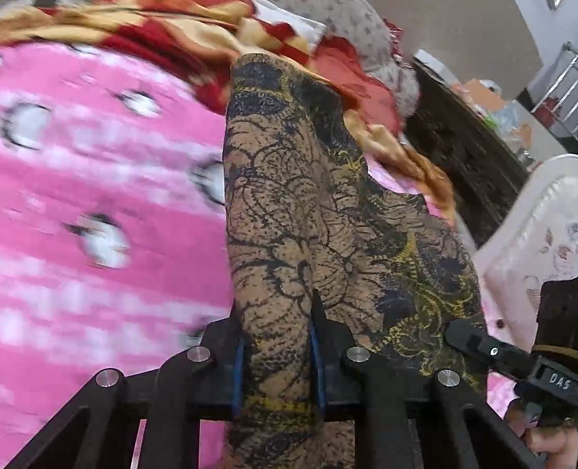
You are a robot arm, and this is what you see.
The scene depth at the spot at pixel (478, 28) is 1.123 m.
The spot at pixel (309, 65) has a depth from the camera of 0.504 m.
Seen from the camera, the spot at pixel (135, 299) lies at a depth of 0.179 m.
The estimated distance from the spot at pixel (135, 299) to the spot at pixel (486, 266) is 0.731 m.
Going straight from the spot at pixel (301, 56) to the spot at pixel (478, 28) covers 1.469 m.
Taking depth into account, the spot at pixel (146, 112) and the spot at pixel (246, 303) are 0.225 m apart.
In this image, the depth of the spot at pixel (246, 303) is roughly 0.094 m.
